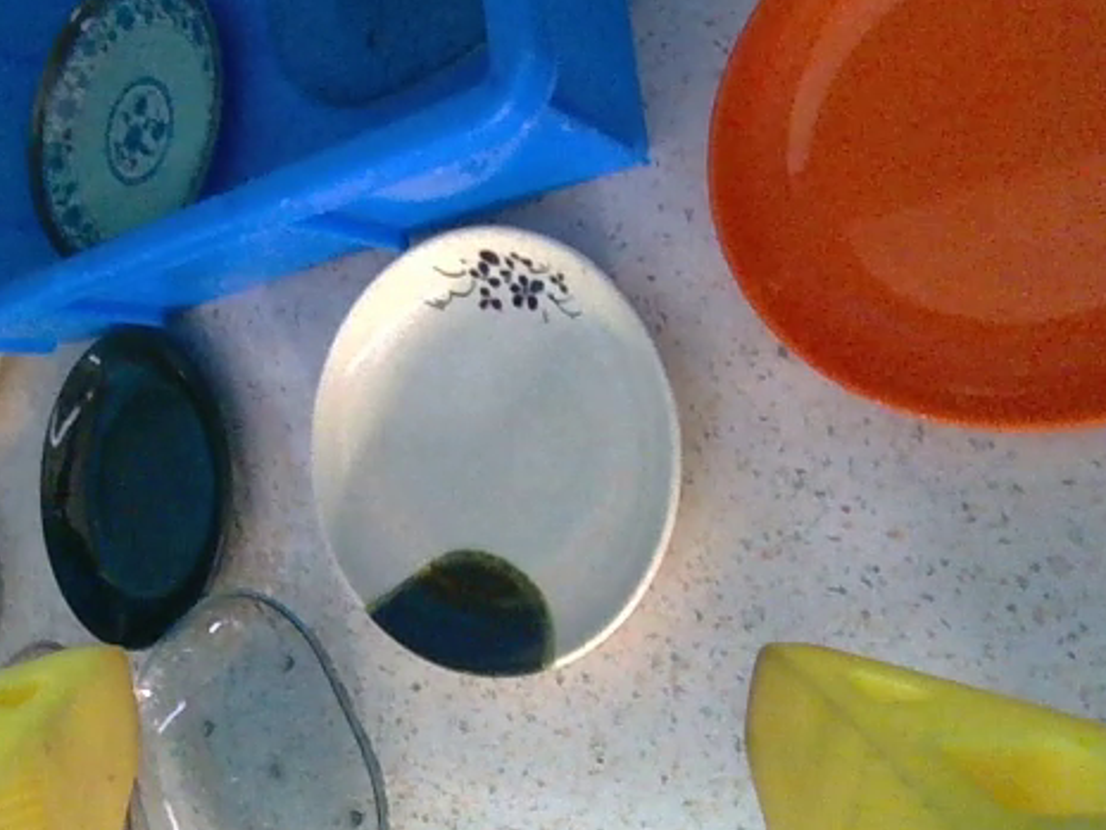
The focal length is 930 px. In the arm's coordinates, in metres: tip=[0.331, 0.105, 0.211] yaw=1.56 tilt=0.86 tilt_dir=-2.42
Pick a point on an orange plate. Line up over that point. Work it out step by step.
Orange plate: pixel (959, 151)
Where the gripper would land: (897, 552)
Gap right in the picture ≈ 0.024 m
Gap up in the picture ≈ 0.105 m
Picture right, in the arm's axes = (cos(yaw), sin(yaw)) = (cos(1.56), sin(1.56)) = (0.011, 1.000)
Picture up, in the arm's axes = (-sin(yaw), cos(yaw)) = (-1.000, 0.011)
Move = gap right × picture right + gap up × picture up = 0.024 × (0.011, 1.000) + 0.105 × (-1.000, 0.011) = (-0.105, 0.025) m
Target = tip + move = (0.331, 0.105) + (-0.105, 0.025) = (0.226, 0.130) m
Distance to move = √((-0.105)² + 0.025²) = 0.108 m
Lined up already (within 0.02 m)? 0.108 ≥ 0.02, so no
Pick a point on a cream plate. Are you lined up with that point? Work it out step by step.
Cream plate: pixel (495, 445)
Where the gripper would land: (897, 552)
Gap right in the picture ≈ -0.129 m
Gap up in the picture ≈ 0.033 m
Picture right, in the arm's axes = (cos(yaw), sin(yaw)) = (cos(1.56), sin(1.56)) = (0.011, 1.000)
Picture up, in the arm's axes = (-sin(yaw), cos(yaw)) = (-1.000, 0.011)
Move = gap right × picture right + gap up × picture up = -0.129 × (0.011, 1.000) + 0.033 × (-1.000, 0.011) = (-0.034, -0.129) m
Target = tip + move = (0.331, 0.105) + (-0.034, -0.129) = (0.297, -0.024) m
Distance to move = √((-0.034)² + (-0.129)²) = 0.133 m
Lined up (within 0.02 m)? 0.133 ≥ 0.02, so no
